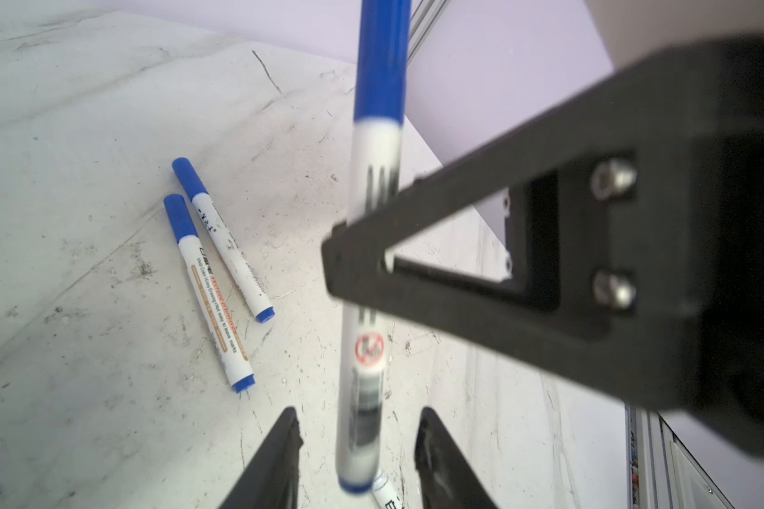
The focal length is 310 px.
**Is the white pen at (230, 349) neither right of the centre nor in the exact middle of the photo?**
Yes.

**If the photo were rotated a quarter turn clockwise, would the white pen at (230, 349) end up nearer the top or bottom?**
Top.

**In a horizontally flipped print of this photo, which half, left or right, should you tell a friend to check for the blue pen cap at (248, 381)?**
Right.

**Suppose the picture is shown in a mirror. Does the blue pen cap at (248, 381) then appear on the left?**
No.

